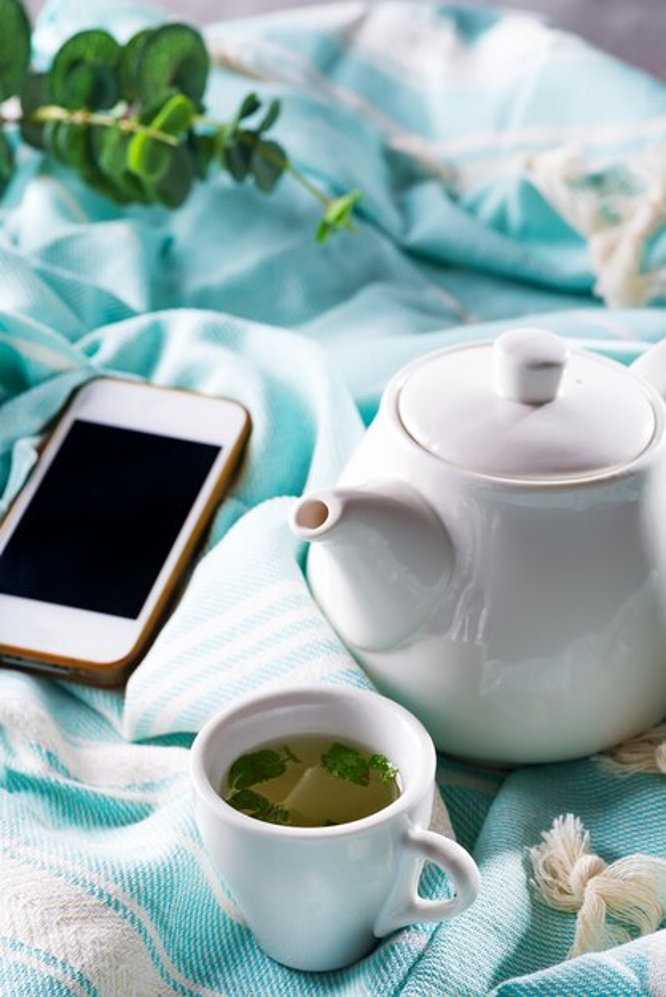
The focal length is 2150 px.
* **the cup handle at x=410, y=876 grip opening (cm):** 2.3
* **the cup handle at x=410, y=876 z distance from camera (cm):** 61.3
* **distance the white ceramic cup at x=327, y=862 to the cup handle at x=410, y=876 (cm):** 3.0
